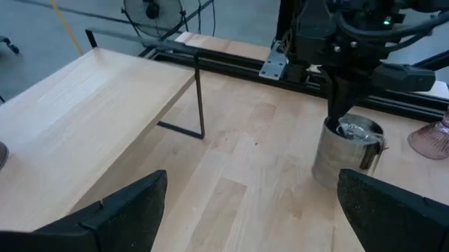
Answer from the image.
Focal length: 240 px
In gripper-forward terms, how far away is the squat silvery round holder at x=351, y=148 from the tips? ~20.6 cm
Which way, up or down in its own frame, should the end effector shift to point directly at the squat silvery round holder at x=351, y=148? Down
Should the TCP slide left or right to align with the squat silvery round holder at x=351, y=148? Right
